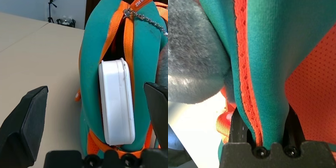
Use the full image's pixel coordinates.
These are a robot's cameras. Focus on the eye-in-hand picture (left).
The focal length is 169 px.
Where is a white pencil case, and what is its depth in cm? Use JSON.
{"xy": [117, 100], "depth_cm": 15.7}
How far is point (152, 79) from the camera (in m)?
0.152
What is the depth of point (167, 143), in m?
0.087
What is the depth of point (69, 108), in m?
0.379
